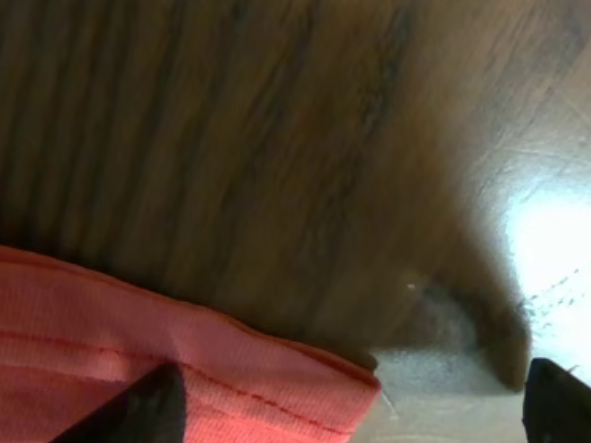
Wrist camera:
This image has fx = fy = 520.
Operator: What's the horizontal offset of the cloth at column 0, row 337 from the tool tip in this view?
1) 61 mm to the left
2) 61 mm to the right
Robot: 1
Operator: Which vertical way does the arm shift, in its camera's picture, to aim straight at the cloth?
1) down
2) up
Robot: 2
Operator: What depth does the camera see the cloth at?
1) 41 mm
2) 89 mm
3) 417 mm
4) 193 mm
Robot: 2
